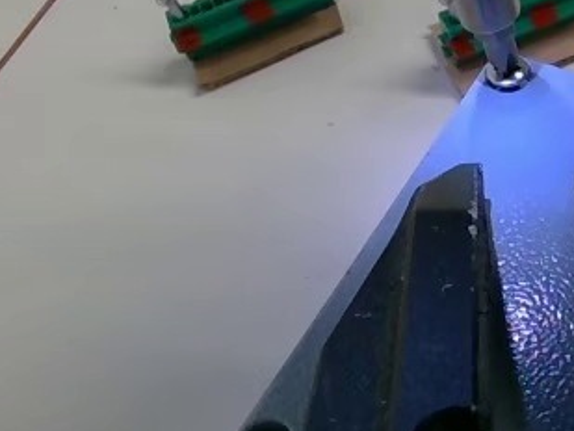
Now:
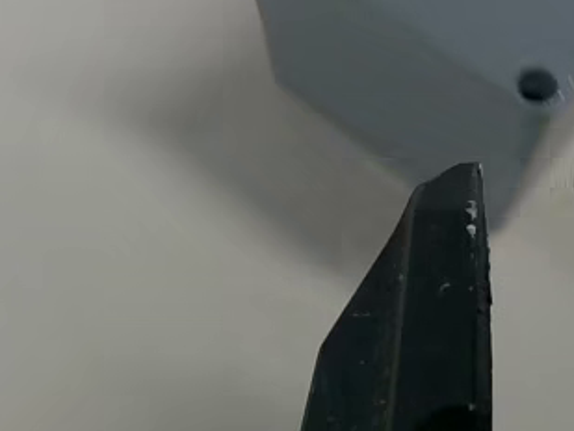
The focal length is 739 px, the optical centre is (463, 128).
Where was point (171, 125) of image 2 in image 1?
out of view
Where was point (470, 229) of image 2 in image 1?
on the gripper
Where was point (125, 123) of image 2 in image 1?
out of view
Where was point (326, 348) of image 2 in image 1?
on the gripper
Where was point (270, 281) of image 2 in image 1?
out of view
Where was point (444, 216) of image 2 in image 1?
on the gripper
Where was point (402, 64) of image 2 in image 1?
out of view
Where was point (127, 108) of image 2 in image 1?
out of view
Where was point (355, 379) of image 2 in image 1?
on the gripper
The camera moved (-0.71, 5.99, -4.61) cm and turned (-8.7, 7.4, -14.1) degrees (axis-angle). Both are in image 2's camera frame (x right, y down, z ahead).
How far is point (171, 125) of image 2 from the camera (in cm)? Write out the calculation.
In image 1: out of view, so can't triangulate
Depth by eye ≈ 18.1 cm
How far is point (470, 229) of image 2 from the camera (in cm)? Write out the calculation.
In image 1: it moves with the camera, so can't triangulate
Depth by eye ≈ 7.5 cm
